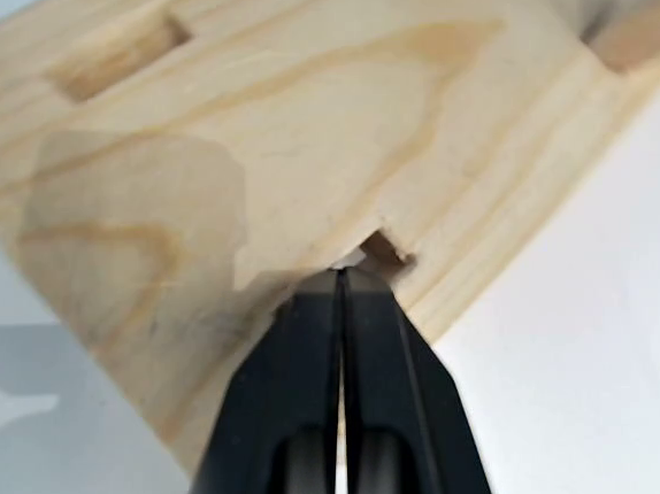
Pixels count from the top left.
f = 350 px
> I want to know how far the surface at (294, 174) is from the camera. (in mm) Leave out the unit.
108
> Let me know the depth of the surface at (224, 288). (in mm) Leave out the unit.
95
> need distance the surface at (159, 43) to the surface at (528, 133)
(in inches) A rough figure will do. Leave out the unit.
5
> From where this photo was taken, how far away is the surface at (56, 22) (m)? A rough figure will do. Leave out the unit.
0.11
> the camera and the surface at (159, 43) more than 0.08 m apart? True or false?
True
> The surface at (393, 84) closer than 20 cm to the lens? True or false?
True
